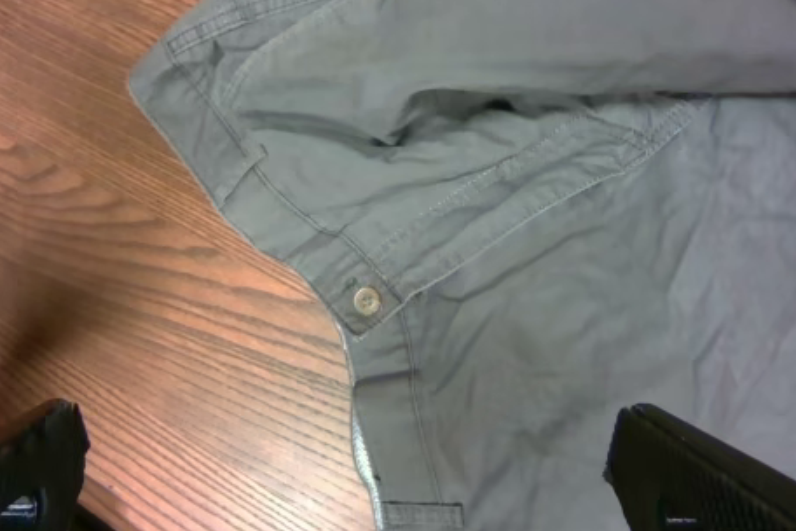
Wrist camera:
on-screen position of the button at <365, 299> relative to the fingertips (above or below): above
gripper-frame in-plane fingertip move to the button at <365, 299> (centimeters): right 0.9; down 10.0
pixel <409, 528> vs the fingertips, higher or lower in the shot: lower
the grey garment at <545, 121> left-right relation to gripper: right
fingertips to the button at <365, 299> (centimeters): 22.5
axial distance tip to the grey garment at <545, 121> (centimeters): 23.5
